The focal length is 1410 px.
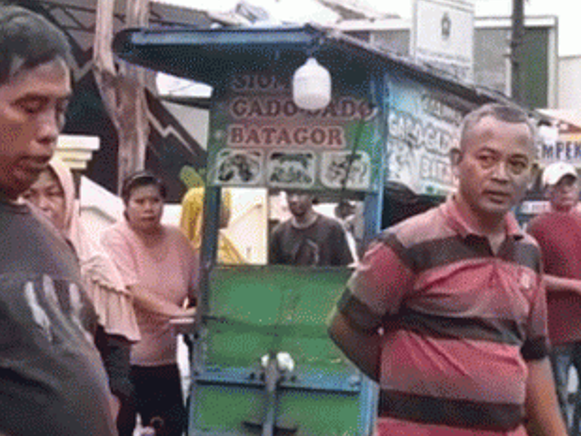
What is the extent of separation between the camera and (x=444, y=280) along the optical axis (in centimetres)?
380

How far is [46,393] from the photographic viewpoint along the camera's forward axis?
223 centimetres

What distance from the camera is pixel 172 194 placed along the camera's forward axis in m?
17.3

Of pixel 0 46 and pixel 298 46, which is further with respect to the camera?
pixel 298 46

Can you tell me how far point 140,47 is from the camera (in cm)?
656

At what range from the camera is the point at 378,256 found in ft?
12.5

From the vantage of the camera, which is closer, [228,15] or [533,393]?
[533,393]

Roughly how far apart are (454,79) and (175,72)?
1.45m

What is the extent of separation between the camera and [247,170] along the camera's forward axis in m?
6.91

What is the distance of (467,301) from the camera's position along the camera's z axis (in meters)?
3.80

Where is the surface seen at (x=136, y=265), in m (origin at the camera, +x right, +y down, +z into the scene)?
(-0.73, 0.23, 6.70)

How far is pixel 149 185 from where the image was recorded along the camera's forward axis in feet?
21.7

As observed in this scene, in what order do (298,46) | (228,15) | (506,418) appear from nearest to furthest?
(506,418)
(298,46)
(228,15)

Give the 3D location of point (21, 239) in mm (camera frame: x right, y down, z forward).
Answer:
(-438, 35, 2317)

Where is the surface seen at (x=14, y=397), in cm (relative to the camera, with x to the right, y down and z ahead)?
(-43, 28, 220)

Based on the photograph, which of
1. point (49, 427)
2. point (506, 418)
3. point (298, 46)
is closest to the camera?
point (49, 427)

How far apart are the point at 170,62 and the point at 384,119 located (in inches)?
42.4

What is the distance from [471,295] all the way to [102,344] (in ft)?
7.82

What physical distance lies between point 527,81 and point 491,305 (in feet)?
65.2

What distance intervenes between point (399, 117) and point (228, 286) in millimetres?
1177

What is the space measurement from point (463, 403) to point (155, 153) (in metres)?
13.7

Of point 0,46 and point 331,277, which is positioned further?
point 331,277

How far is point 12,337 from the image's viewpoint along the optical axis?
2214mm
